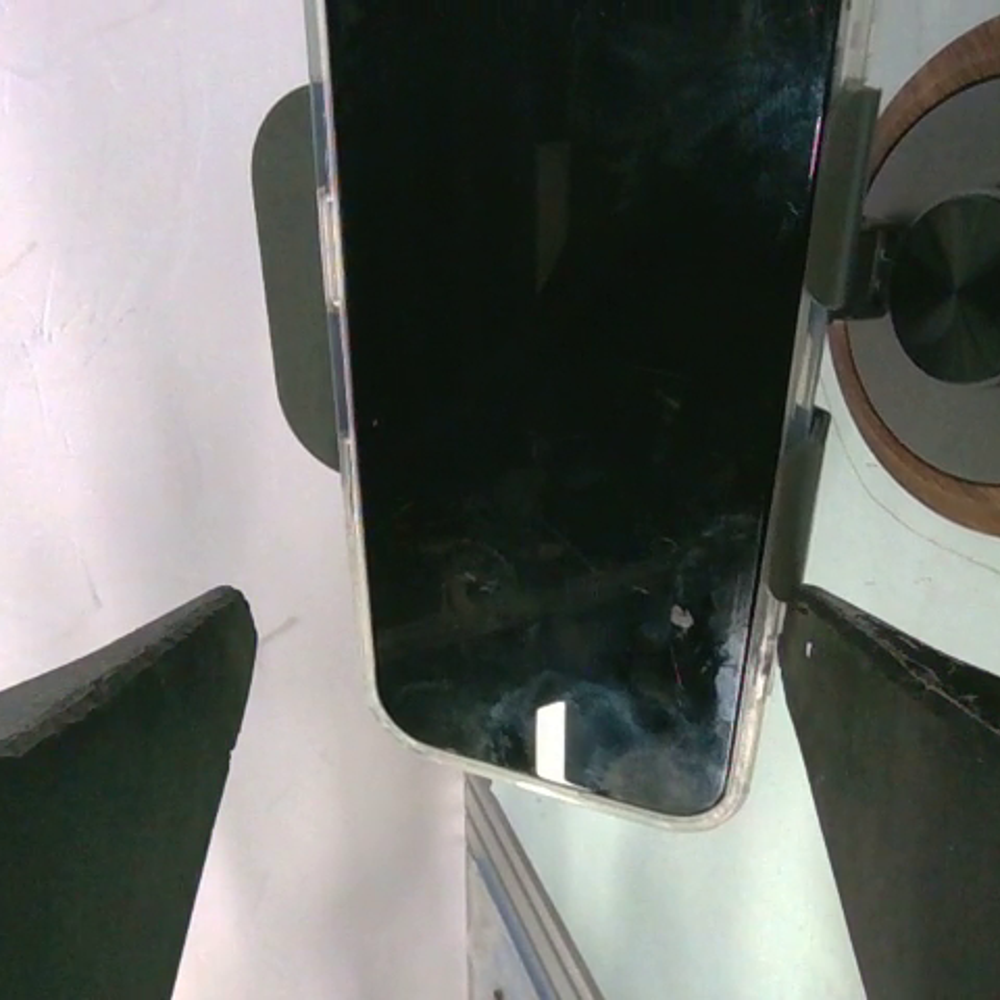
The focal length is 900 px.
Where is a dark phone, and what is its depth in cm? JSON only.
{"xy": [571, 146], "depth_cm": 12.0}
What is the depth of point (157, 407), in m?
0.433
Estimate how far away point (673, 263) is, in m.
0.120
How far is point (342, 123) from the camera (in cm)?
13.2
